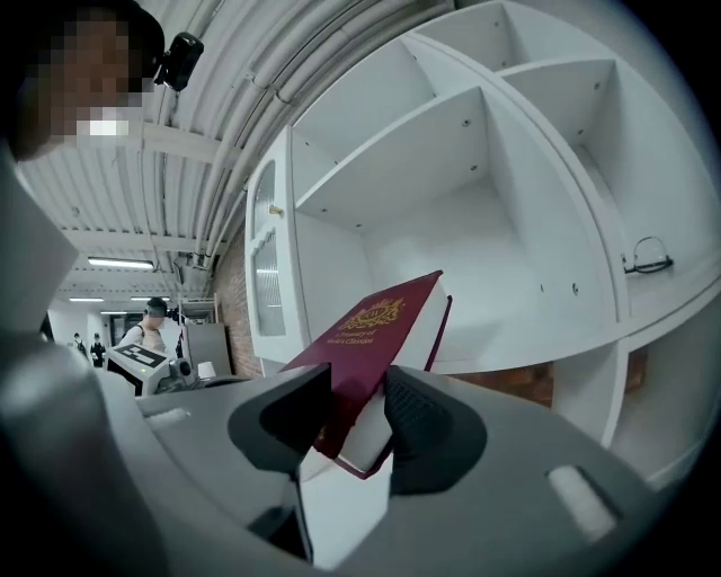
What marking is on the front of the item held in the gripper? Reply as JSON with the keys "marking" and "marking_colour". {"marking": "an ornate emblem with lettering below it", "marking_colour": "gold"}
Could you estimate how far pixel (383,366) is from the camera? 110 millimeters
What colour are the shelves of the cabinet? The cabinet shelves are white.
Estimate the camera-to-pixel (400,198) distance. 365 millimeters
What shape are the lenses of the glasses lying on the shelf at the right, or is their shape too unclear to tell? The shape of the lenses is too unclear to tell for certain.
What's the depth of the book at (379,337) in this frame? 132 millimeters
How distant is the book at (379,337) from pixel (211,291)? 4573 millimeters
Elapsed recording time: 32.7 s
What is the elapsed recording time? 32.7 seconds
